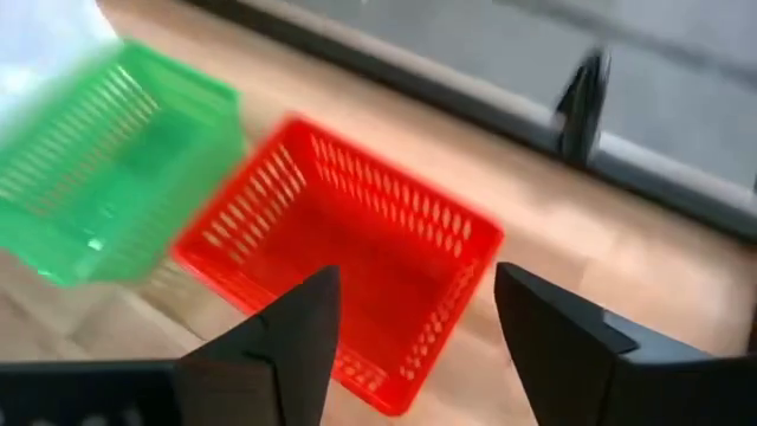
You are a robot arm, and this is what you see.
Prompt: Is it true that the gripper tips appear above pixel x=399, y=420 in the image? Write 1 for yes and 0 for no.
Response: 1

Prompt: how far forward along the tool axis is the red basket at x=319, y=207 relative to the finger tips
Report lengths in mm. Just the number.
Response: 168

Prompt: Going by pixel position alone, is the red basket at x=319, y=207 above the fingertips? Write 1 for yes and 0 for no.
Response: 1

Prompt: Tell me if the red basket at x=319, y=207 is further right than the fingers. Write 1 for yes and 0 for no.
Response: 0

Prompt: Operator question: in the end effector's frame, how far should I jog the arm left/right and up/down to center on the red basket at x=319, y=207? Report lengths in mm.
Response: 59 to the left; 38 down

